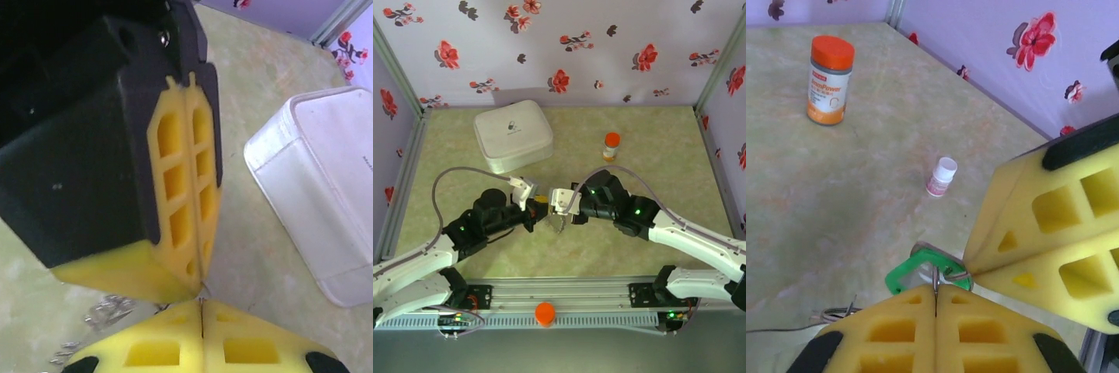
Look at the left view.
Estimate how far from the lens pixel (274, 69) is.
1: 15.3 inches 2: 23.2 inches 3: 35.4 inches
2: 23.2 inches
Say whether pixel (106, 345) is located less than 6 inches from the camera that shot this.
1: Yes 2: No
1: Yes
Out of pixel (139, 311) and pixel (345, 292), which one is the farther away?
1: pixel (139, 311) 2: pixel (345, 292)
2: pixel (345, 292)
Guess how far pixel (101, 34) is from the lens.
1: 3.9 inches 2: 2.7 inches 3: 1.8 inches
2: 2.7 inches
